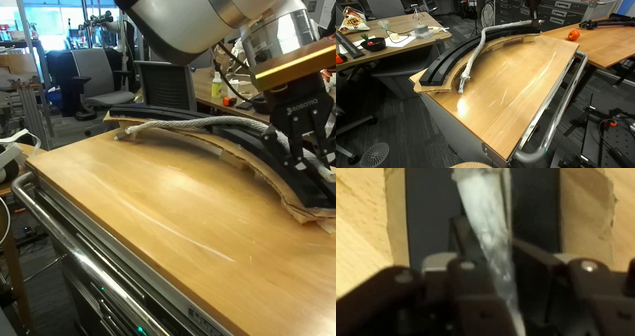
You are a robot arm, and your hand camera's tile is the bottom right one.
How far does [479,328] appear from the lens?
93 millimetres

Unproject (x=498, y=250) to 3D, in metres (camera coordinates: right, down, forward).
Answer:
(0.004, -0.001, 0.147)

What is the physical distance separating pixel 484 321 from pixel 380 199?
0.18 meters

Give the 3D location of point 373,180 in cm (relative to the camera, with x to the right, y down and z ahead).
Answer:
(-7.0, -4.6, 26.1)

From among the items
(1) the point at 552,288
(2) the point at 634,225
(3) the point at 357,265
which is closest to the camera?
(1) the point at 552,288

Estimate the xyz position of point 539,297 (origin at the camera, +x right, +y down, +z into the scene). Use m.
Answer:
(0.014, 0.012, 0.119)

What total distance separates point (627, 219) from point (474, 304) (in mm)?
156

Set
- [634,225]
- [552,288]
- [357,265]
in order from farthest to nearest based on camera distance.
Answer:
1. [357,265]
2. [634,225]
3. [552,288]

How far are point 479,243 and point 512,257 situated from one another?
0.01m

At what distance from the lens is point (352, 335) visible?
9.3 cm

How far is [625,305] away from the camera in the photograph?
0.352 feet

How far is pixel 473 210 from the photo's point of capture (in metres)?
0.14

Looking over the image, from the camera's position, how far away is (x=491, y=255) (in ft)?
0.48

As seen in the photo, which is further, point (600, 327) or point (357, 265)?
point (357, 265)

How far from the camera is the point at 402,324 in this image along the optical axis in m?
0.12

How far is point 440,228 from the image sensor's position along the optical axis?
0.20 m

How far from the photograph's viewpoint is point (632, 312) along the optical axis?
105 mm

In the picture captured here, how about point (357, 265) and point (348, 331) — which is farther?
point (357, 265)

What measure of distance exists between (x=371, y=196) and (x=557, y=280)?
16.9 centimetres

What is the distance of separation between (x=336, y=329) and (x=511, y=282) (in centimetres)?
6.5

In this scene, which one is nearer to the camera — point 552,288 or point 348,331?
point 348,331

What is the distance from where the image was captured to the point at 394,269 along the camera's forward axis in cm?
11.8
